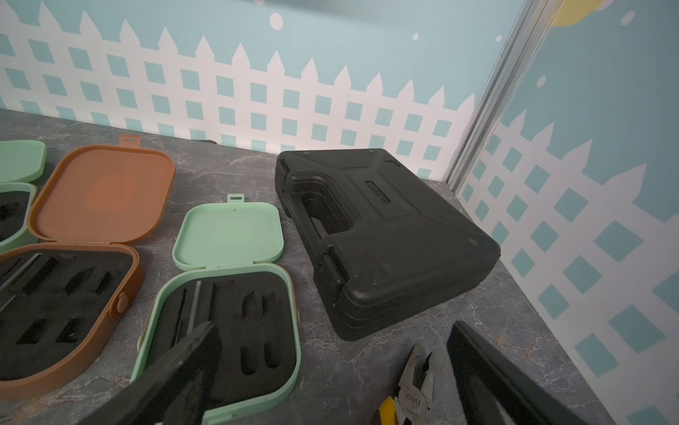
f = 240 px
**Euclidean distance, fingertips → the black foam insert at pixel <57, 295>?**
23.7 cm

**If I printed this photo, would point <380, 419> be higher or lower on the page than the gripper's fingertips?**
lower

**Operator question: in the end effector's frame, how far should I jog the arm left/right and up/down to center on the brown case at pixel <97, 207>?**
left 24.1 cm, then down 2.0 cm

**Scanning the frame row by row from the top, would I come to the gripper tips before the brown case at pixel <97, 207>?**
no

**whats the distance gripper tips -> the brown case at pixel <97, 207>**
28.5 cm

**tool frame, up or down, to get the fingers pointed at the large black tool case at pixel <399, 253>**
down

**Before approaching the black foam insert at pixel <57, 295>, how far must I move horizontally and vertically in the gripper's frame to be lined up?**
left 21.9 cm, then down 5.4 cm

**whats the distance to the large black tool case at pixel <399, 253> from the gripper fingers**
13.5 cm

